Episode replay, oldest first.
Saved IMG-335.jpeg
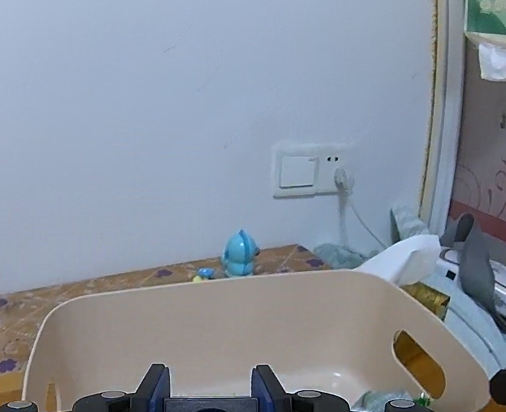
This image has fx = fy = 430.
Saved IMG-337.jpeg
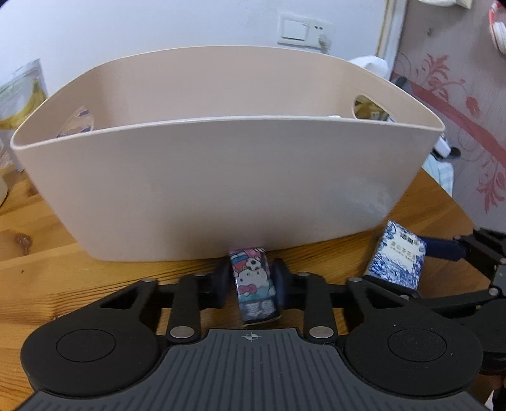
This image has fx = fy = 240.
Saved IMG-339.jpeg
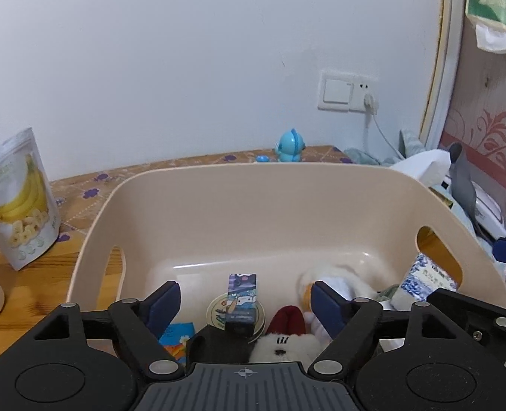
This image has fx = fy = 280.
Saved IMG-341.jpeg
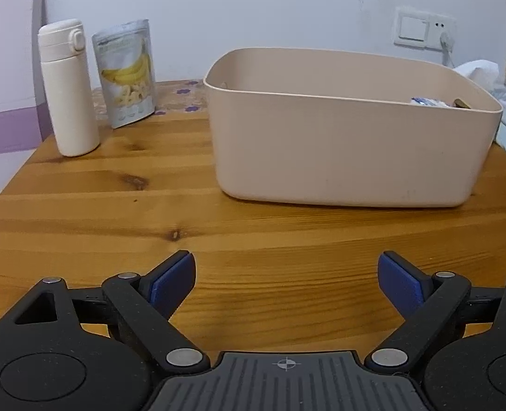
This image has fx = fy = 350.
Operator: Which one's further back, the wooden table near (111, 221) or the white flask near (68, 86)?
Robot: the white flask
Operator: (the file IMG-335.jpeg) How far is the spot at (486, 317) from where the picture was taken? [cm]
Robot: 55.1cm
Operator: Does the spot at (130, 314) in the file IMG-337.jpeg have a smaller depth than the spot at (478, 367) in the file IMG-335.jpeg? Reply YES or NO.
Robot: YES
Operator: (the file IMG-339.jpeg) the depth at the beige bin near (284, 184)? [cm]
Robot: 27.0cm
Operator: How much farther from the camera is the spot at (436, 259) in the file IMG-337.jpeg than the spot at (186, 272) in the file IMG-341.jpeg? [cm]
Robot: 4.9cm
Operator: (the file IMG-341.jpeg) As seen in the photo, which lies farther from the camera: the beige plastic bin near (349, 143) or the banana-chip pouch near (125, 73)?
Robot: the banana-chip pouch
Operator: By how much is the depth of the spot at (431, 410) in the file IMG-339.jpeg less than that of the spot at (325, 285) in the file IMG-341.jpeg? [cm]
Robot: 22.4cm
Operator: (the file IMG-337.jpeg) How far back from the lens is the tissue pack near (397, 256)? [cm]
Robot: 16.0cm
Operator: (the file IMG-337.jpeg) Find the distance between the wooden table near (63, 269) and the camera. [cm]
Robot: 15.0cm
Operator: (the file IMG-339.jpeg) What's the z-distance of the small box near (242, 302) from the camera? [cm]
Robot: 20.9cm
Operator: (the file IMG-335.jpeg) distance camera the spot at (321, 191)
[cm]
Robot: 77.1cm
